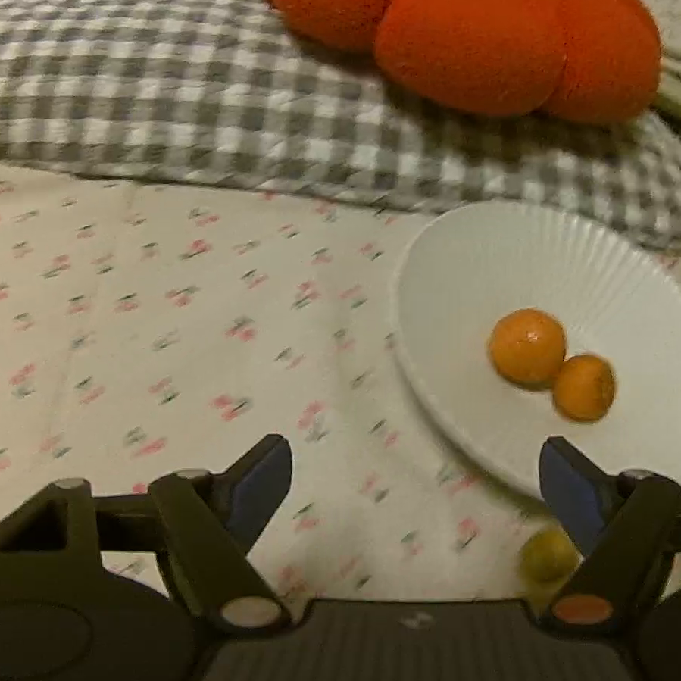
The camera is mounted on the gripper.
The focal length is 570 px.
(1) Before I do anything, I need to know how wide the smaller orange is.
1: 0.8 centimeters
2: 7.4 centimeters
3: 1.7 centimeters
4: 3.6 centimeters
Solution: 4
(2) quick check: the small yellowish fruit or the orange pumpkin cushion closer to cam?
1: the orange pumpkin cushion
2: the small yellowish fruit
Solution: 2
